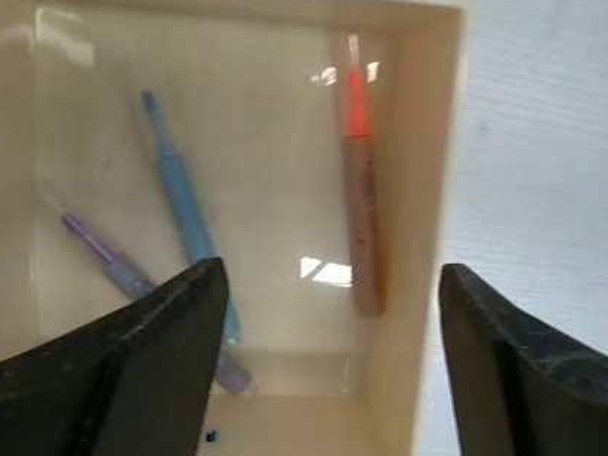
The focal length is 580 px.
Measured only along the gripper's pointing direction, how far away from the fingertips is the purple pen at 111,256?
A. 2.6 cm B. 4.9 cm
B.
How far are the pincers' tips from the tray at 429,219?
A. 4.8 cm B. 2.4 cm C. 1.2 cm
A.
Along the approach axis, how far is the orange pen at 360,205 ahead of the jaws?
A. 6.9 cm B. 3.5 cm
A.
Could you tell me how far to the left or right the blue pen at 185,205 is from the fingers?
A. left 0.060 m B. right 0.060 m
A.
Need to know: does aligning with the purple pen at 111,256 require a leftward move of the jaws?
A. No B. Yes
B.
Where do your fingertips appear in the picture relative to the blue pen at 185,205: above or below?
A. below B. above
A.
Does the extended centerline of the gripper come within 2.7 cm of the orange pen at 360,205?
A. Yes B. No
B.
